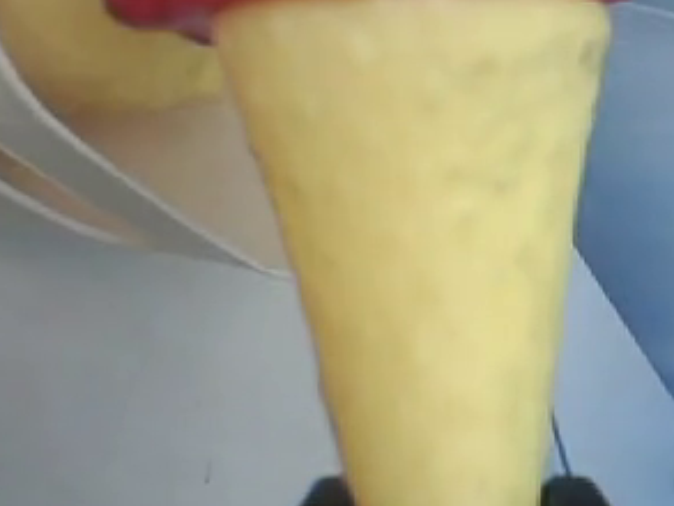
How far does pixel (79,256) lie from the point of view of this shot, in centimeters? About 45 centimeters.
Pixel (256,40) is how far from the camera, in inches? About 3 inches.
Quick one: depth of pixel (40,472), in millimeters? About 435 millimeters.
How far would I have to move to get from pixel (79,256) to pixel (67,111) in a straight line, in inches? About 7 inches.
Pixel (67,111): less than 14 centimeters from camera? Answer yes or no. No.
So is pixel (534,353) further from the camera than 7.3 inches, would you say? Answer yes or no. No.
